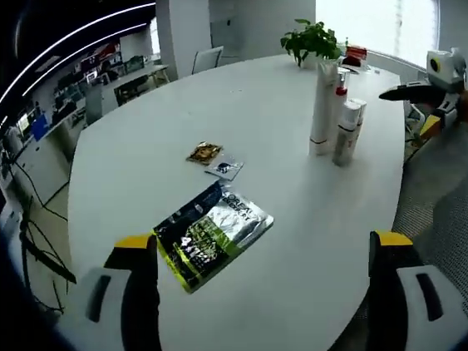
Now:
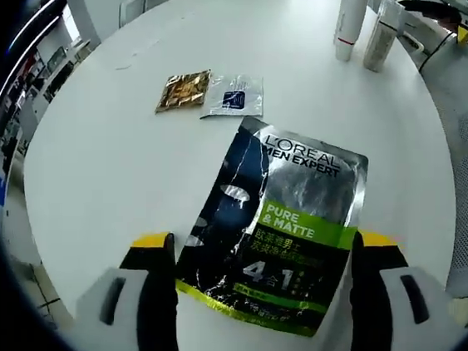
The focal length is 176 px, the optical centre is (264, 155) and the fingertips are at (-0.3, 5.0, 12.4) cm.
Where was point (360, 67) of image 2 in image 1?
[328, 161]
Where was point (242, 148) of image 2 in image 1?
[211, 191]
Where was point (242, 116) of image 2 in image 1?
[221, 177]
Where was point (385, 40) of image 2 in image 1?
[341, 141]
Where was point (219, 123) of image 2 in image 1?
[210, 177]
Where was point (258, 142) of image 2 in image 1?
[220, 191]
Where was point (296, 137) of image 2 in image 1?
[240, 196]
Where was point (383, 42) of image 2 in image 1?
[340, 143]
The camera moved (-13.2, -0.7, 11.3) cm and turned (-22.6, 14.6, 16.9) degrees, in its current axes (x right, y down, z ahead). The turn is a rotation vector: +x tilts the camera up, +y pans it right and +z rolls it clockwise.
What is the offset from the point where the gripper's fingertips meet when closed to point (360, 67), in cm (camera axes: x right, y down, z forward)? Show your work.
In image 1: (328, 161)
Lens distortion: too large to triangulate
Depth by eye: about 21.5 cm
Right of the camera: about 14.6 cm
Down from the camera: about -13.3 cm
From the fingertips = (right, down, depth) - fingertips = (14.6, -13.3, 21.5) - (-0.3, 5.0, 12.4) = (14.9, -18.3, 9.1) cm
Would the fingertips close on that exact spot? no
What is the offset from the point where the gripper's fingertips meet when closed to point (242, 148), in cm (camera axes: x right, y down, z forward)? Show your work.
In image 1: (211, 191)
Lens distortion: small
Corrected for the turn = (211, 191) rotated by (22.6, -14.6, -16.9) degrees = (163, 144)
Disparity in x = 163 - 242 = -79 px
Pixels from centre = 163 - 264 = -101 px
Depth = (focal length * move right - pixels from centre * move ahead) / disparity = (176 * (-13.2) - (-101) * 11.3) / (-79) = (-2323.2 - (-1141.3)) / (-79) = -1181.9 / (-79) = 15.0 cm
Right of the camera = (x - centre x) * depth / focal length = (242 - 264) * 15.0 / 176 = -1.9 cm
Down from the camera = (y - centre y) * depth / focal length = (148 - 155) * 15.0 / 176 = -0.6 cm
From the fingertips = (right, down, depth) - fingertips = (-1.9, -0.6, 15.0) - (-0.3, 5.0, 12.4) = (-1.6, -5.6, 2.6) cm
Would the fingertips close on that exact spot? no
